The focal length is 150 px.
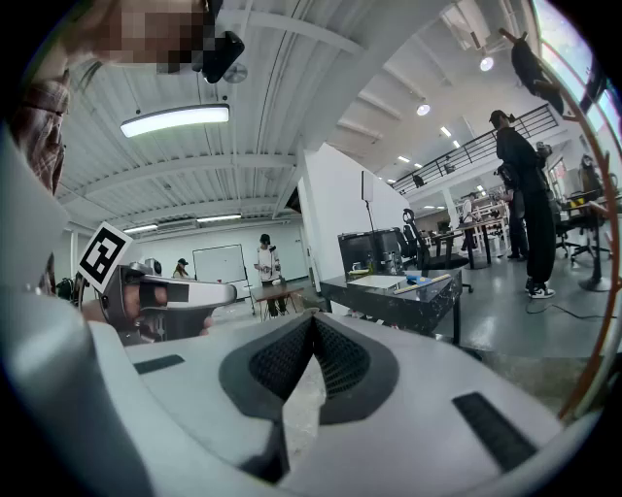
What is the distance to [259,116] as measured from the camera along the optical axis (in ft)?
4.774

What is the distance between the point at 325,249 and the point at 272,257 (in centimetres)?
141.6

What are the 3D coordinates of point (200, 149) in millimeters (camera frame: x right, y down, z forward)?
(-1692, -1418, 1653)

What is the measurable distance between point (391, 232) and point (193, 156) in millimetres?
3734

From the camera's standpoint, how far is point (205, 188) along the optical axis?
2685 millimetres

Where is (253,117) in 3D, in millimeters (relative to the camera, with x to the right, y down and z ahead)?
(-766, -1607, 1444)

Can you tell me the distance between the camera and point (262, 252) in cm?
288.6

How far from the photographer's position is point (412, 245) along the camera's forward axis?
3.392 meters

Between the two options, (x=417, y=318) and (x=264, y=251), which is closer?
(x=417, y=318)

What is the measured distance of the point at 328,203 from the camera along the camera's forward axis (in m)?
2.011

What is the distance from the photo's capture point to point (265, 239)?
9.486 ft

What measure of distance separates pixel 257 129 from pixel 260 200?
220.1 cm

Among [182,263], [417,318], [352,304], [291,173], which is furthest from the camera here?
[291,173]

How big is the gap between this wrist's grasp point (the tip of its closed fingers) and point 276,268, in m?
2.887

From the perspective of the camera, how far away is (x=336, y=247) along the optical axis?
1.955 m

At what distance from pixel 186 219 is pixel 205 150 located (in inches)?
113.31

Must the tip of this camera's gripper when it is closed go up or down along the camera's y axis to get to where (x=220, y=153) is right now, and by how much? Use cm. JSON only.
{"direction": "up", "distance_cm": 148.7}

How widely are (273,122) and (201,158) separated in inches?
49.12

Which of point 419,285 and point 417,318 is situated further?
point 419,285

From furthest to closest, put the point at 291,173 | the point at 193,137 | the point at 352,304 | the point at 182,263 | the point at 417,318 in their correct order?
the point at 291,173 → the point at 182,263 → the point at 193,137 → the point at 352,304 → the point at 417,318

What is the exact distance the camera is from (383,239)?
259.7 centimetres

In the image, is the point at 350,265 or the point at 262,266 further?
the point at 262,266

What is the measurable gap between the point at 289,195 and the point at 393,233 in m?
2.472

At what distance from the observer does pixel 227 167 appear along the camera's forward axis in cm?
200.5

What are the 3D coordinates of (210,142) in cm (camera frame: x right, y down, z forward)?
(-147.2, -146.0, 158.8)

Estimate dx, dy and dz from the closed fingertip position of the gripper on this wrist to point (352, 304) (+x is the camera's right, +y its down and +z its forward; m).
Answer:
(0.267, 0.351, 0.823)

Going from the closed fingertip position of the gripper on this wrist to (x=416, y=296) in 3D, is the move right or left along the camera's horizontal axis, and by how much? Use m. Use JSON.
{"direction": "right", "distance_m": 0.454}
